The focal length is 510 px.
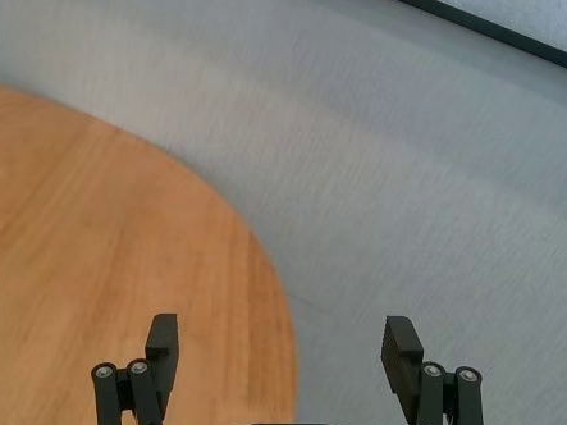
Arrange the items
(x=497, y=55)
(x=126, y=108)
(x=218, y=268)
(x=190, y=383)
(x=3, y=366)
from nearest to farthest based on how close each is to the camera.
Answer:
(x=3, y=366)
(x=190, y=383)
(x=218, y=268)
(x=497, y=55)
(x=126, y=108)

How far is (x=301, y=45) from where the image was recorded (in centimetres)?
50.2

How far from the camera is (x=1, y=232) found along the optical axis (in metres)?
0.36

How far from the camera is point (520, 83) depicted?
18.86 inches

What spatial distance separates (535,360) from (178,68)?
52.4 cm

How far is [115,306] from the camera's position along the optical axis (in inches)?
13.64

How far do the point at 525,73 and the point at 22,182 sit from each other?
0.46 meters

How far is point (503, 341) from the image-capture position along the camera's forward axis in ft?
1.98

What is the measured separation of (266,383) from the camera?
13.38 inches

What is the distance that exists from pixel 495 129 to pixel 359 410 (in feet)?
1.34

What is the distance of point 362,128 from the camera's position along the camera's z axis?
0.53 meters

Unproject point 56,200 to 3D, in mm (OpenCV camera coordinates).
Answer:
(-195, -10, 421)

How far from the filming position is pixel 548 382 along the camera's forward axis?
0.61 metres

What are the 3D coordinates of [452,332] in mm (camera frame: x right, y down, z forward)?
(197, 140, 611)

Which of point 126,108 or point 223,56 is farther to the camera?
point 126,108

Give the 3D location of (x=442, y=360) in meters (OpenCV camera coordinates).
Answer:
(0.191, 0.179, 0.631)

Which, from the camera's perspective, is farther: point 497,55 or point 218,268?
point 497,55

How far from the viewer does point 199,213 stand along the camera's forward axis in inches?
19.19

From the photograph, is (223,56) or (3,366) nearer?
(3,366)

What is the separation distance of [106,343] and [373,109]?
34.2cm

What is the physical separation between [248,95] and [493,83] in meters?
0.24

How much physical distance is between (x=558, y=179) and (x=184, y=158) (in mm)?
392

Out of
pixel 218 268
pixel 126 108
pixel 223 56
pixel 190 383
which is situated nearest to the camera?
pixel 190 383
